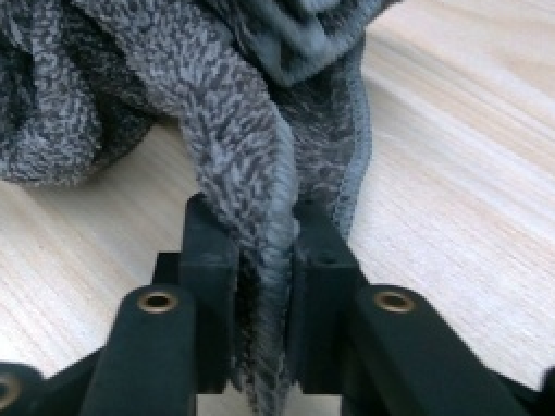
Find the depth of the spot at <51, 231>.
127 mm
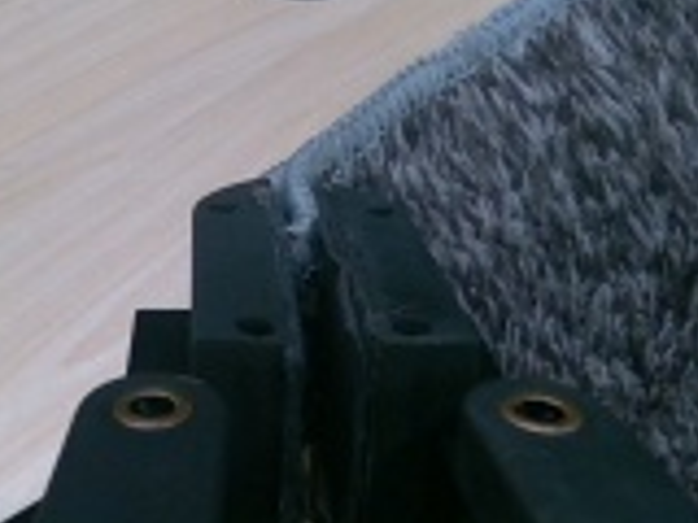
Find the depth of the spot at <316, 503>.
91 mm
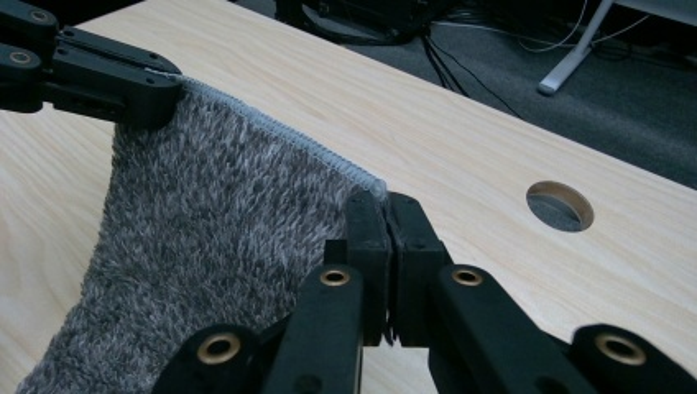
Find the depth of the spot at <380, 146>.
310 mm
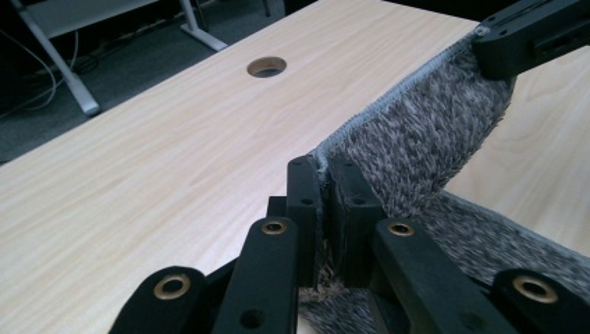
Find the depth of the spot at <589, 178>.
228 mm
